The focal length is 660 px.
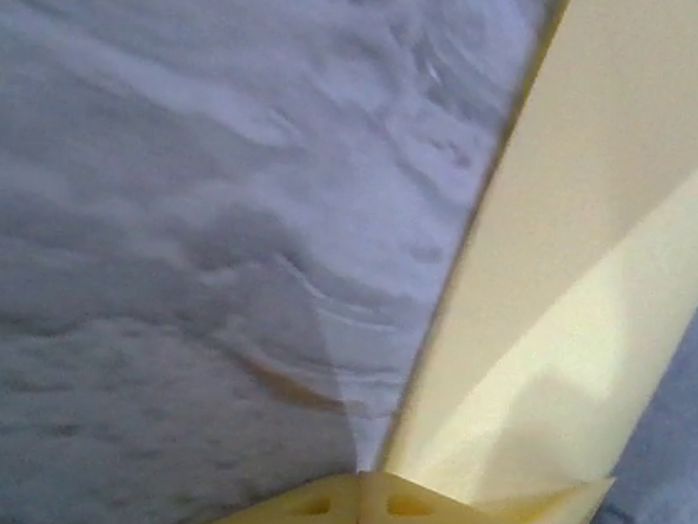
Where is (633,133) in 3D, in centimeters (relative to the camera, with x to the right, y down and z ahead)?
(4.6, -2.1, 10.5)

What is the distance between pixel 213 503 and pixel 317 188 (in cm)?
3.8

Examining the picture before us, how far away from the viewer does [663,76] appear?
10.5 cm

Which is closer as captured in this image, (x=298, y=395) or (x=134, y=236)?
(x=134, y=236)

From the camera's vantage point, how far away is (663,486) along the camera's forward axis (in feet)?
0.74

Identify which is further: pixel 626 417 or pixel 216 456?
pixel 626 417

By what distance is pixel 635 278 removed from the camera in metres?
0.13

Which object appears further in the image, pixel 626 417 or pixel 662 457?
pixel 662 457

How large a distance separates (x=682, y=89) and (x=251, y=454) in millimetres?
93

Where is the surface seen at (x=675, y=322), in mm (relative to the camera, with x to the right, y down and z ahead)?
(79, 15, 159)

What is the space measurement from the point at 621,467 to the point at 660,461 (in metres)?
0.04

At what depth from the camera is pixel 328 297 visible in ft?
0.24

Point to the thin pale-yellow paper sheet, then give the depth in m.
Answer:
(606, 282), 0.120 m

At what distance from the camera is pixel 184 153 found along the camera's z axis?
0.182ft

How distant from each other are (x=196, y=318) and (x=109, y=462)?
0.053 feet

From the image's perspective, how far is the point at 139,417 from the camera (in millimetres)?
63

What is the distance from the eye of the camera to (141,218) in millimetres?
55

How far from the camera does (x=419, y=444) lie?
99 mm
